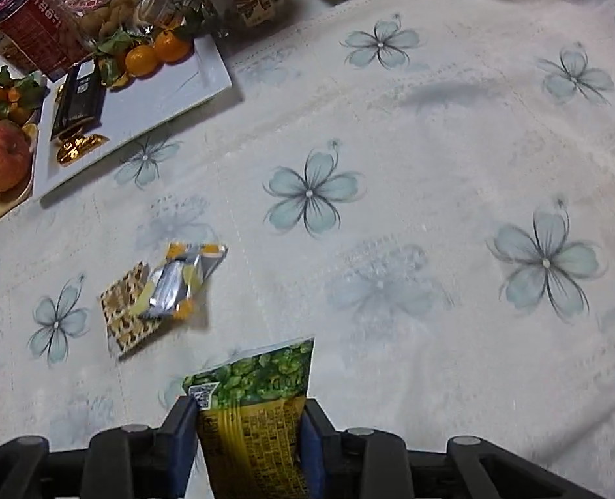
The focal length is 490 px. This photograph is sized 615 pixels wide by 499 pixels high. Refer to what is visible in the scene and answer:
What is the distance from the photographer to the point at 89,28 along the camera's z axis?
570mm

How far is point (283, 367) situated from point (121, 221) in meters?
0.33

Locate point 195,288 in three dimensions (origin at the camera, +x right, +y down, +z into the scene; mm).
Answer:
(-81, 28, 348)

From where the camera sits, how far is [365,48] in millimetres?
432

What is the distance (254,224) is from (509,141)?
0.674 ft

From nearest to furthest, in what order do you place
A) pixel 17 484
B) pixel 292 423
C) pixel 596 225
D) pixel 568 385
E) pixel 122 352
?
pixel 17 484, pixel 292 423, pixel 568 385, pixel 596 225, pixel 122 352

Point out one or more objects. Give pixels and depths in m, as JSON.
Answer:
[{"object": "green-and-yellow pea snack packet", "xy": [260, 430], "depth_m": 0.125}]

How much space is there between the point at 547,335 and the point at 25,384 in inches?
16.28

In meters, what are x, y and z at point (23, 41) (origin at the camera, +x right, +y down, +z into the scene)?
(-0.366, -0.289, 0.525)

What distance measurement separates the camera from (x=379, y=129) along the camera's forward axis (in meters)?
0.38

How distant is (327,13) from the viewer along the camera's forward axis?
0.47 m

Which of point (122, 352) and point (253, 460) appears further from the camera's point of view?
point (122, 352)

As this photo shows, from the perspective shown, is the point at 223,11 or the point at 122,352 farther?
the point at 223,11

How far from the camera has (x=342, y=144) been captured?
1.253 ft

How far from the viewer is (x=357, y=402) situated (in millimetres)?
282

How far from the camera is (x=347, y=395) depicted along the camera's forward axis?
0.29 m

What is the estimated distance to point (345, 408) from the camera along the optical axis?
28.2 cm

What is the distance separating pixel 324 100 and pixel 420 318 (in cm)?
21.5
